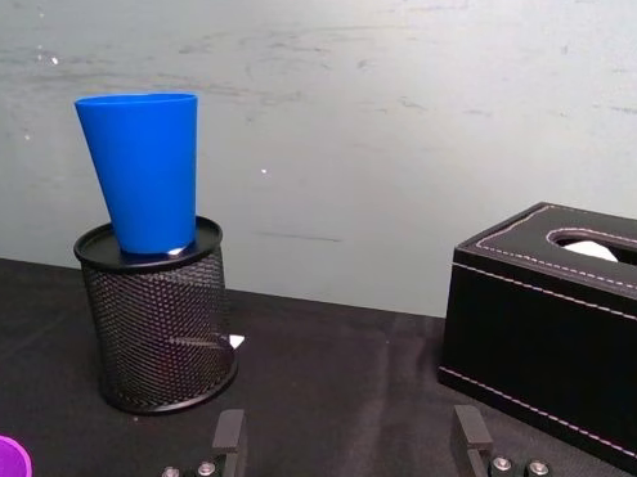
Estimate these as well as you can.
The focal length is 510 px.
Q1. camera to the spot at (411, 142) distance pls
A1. 63.0 centimetres

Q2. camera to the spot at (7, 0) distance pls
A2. 73.4 centimetres

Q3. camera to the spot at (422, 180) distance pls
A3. 64.2 centimetres

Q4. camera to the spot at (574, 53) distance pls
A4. 54.5 centimetres

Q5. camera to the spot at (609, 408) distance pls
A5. 25.6 centimetres

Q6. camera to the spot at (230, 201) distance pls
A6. 73.8 centimetres

